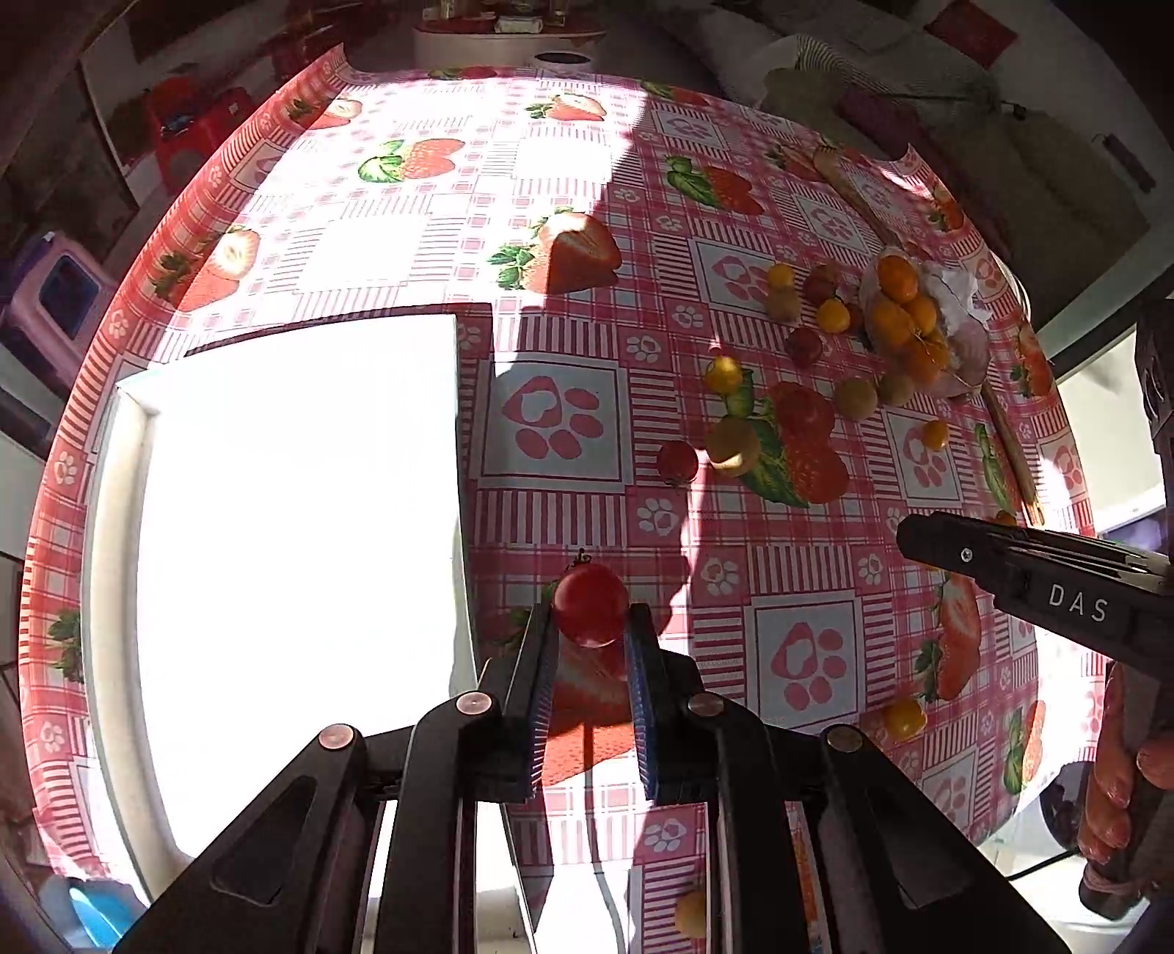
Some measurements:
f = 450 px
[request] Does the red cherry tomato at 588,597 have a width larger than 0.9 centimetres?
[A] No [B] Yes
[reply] B
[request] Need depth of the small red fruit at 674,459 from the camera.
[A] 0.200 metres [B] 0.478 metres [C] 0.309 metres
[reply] A
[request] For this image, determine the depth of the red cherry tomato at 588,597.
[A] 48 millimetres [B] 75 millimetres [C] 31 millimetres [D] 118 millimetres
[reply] D
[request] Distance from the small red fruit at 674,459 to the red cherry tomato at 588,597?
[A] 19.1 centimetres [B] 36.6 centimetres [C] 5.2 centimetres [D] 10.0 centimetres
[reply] D
